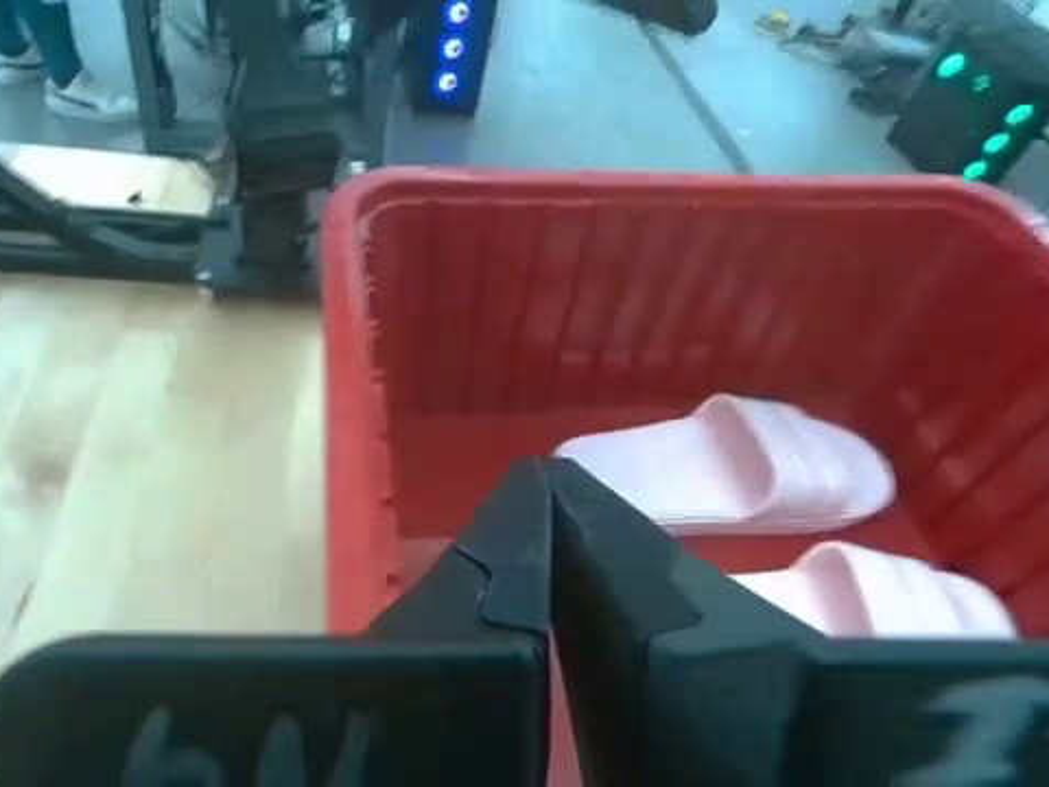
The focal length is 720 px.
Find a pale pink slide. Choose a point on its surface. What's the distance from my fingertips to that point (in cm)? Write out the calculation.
Where the fingertips would meet: at (541, 513), depth ~ 10.9 cm
Pale pink slide: at (744, 468), depth ~ 50.1 cm
Forward = object depth - fingertip depth = 50.1 - 10.9 = 39.2 cm
Right of the fingertips ~ 18.1 cm
Down from the fingertips ~ 3.6 cm
Total distance = sqrt(forward**2 + right**2 + down**2) = sqrt(39.2**2 + 18.1**2 + 3.6**2) = 43.3 cm
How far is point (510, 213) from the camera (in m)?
0.421
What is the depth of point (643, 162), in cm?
281.6
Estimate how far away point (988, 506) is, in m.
0.470
